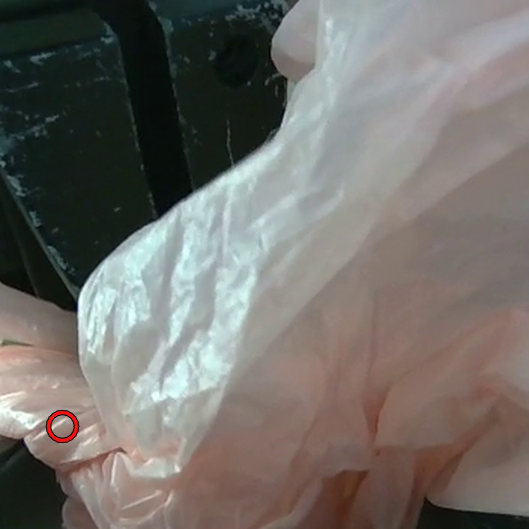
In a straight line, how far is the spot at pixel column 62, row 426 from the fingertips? 5.5 cm
